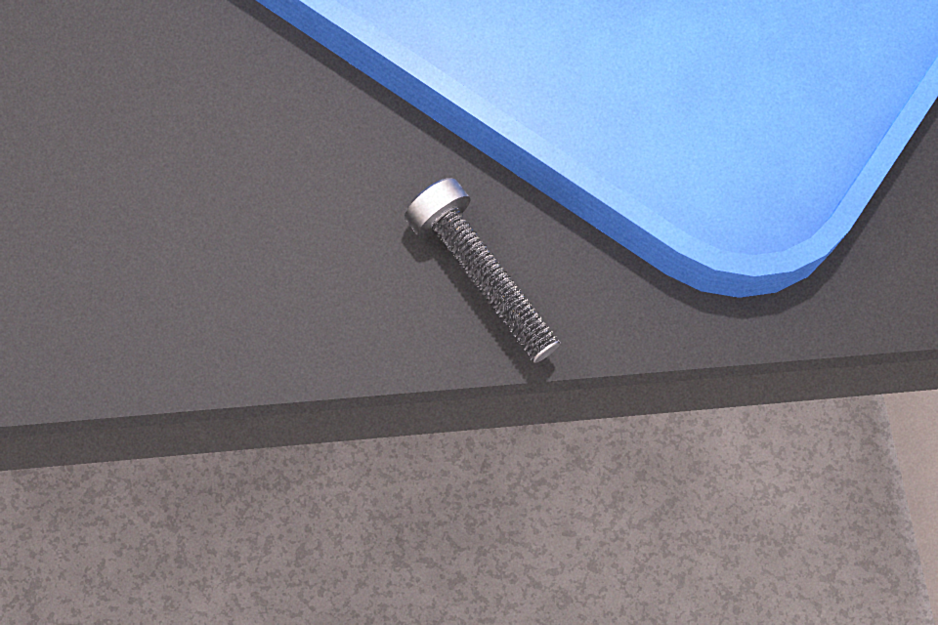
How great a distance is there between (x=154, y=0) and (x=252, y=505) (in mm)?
605

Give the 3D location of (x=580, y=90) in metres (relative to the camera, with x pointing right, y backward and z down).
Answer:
(0.028, -0.389, -0.055)

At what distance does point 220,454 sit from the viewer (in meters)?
0.968

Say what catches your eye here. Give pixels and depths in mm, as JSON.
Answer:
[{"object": "bolt", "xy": [478, 263], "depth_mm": 361}]

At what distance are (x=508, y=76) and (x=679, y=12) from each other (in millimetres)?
49

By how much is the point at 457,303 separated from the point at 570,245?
1.24 inches

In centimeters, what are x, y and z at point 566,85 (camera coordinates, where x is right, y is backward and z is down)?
(2.4, -38.9, -5.6)

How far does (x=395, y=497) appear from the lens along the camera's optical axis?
97.0 cm

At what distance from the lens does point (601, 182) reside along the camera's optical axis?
0.369 meters

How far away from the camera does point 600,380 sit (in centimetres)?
36.6

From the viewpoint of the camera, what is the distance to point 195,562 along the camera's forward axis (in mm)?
943

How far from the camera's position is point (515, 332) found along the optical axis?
1.178 ft

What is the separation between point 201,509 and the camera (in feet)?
3.132

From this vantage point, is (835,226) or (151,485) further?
(151,485)

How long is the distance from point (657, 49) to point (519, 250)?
2.60 inches

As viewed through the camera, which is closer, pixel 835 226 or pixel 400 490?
pixel 835 226

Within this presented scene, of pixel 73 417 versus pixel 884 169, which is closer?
pixel 73 417

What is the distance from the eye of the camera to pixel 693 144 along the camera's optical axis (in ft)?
1.270
